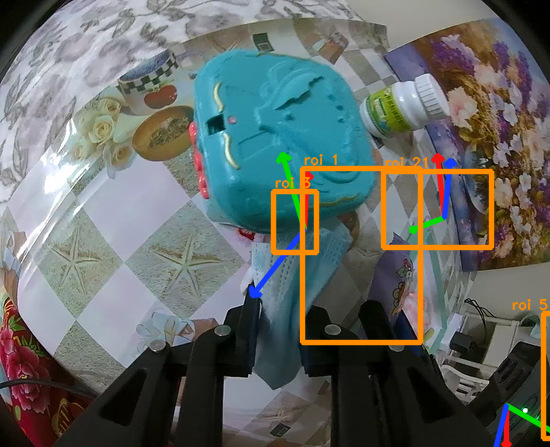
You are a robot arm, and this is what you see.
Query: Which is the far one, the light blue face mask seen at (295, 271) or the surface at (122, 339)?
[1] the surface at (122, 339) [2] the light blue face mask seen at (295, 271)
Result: [1] the surface at (122, 339)
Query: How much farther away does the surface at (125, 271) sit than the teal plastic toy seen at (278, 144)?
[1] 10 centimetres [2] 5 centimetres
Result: [2] 5 centimetres
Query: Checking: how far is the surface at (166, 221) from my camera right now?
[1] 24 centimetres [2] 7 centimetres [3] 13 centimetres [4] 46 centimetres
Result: [3] 13 centimetres
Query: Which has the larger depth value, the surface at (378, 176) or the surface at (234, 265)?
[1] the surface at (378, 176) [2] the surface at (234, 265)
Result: [1] the surface at (378, 176)
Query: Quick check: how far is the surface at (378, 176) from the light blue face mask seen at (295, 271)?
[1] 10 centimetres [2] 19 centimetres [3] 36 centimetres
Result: [2] 19 centimetres
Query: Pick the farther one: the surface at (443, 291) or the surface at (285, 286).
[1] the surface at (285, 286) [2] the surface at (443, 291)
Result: [2] the surface at (443, 291)
